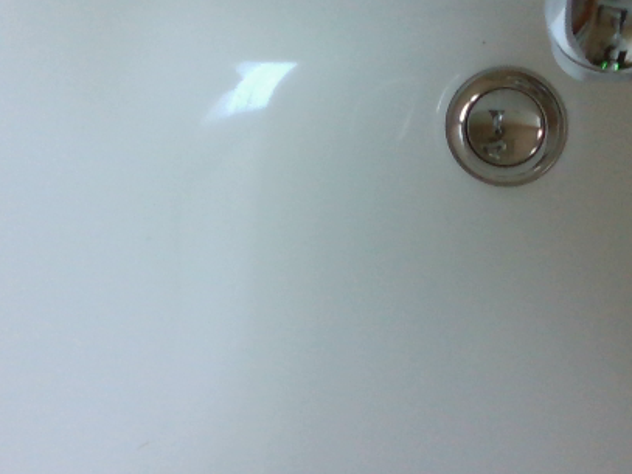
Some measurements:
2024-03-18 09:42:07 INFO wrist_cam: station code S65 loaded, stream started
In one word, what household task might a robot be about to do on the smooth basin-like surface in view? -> Cleaning
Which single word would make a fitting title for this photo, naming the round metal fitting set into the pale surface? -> Drain
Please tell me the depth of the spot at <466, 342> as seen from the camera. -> 0.437 m
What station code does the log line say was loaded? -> S65
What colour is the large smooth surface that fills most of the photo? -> White or pale grey
